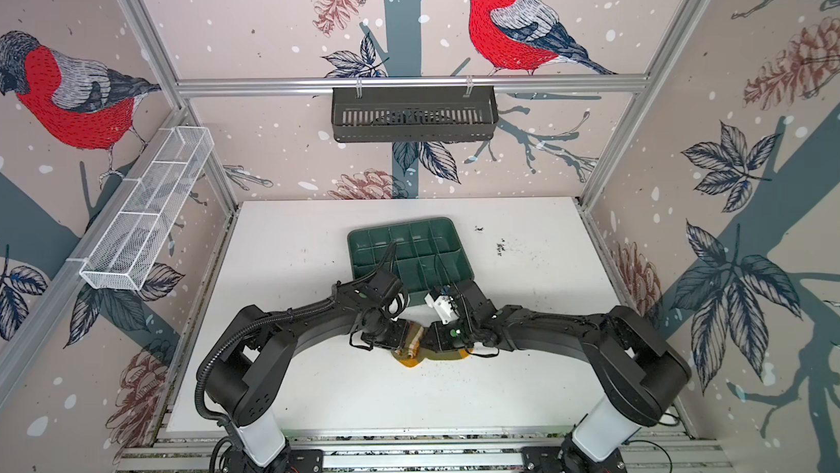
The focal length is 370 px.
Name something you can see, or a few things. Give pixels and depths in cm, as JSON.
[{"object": "horizontal aluminium frame bar", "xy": [581, 84], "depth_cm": 93.2}, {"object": "black hanging wire basket", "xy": [358, 114], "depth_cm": 95.2}]
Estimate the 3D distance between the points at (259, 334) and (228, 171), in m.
0.807
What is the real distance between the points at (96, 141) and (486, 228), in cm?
98.8
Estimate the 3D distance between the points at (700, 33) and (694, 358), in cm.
72.1
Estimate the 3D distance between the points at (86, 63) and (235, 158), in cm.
44.4
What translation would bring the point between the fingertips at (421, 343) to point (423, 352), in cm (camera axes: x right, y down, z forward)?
0.3, 1.7, -1.6
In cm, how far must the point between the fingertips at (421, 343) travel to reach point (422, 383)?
8.8
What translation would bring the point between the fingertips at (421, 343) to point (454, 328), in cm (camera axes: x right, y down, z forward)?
6.1, -6.2, -10.1
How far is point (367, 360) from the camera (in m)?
0.888
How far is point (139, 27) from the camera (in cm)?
81.5
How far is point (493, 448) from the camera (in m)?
0.779
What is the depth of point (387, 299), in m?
0.749
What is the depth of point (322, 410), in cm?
83.5
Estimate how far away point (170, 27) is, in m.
0.852
